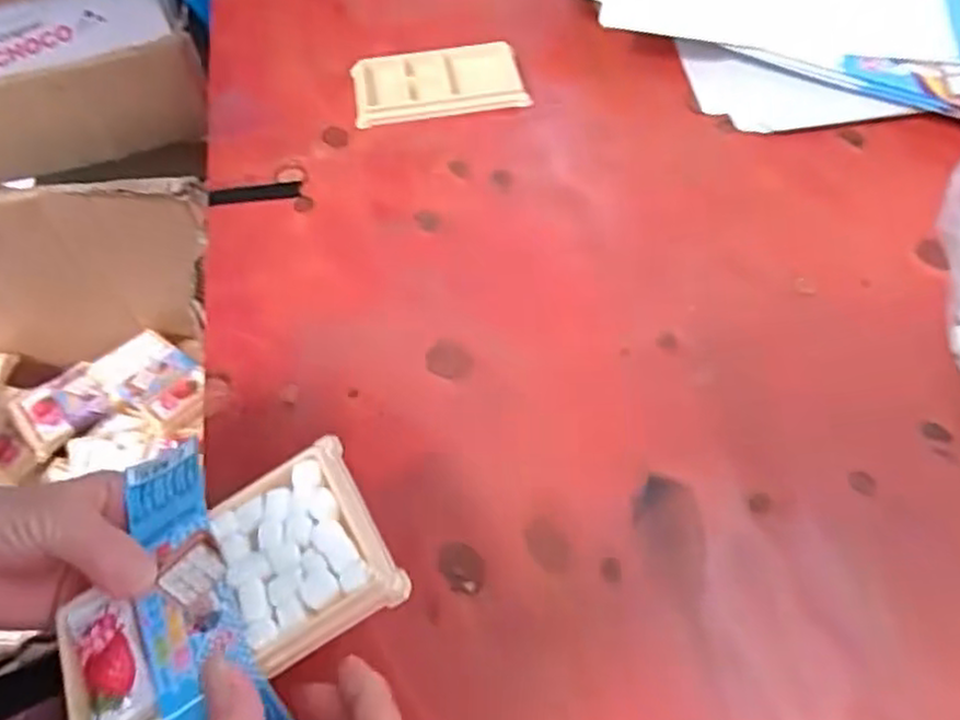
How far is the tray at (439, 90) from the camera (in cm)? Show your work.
Opposite edges: (354, 95), (520, 73)
Real span ≈ 13.8 cm
Span in pixels = sqrt((520 - 354)^2 + (95 - 73)^2) = 167 px
Focal length ≈ 740 px
Depth = focal length * real span / span in pixels = 740 * 13.8 / 167 = 61.1 cm
